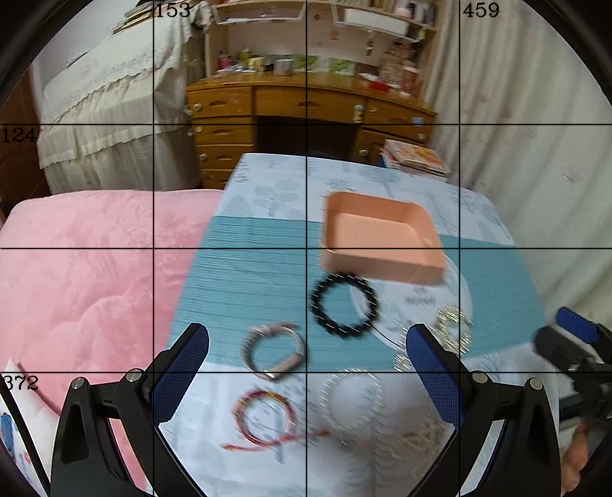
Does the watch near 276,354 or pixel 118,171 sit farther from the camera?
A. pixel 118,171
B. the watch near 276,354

A.

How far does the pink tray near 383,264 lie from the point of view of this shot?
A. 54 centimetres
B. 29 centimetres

B.

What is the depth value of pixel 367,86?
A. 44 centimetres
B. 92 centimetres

B.

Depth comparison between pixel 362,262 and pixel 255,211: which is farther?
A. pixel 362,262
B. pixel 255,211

B.

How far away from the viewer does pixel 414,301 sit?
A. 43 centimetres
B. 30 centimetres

B.

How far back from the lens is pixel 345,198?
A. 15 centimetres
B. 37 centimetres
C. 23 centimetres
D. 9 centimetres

B.

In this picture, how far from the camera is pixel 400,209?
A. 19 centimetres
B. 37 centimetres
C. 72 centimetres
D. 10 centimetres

B.

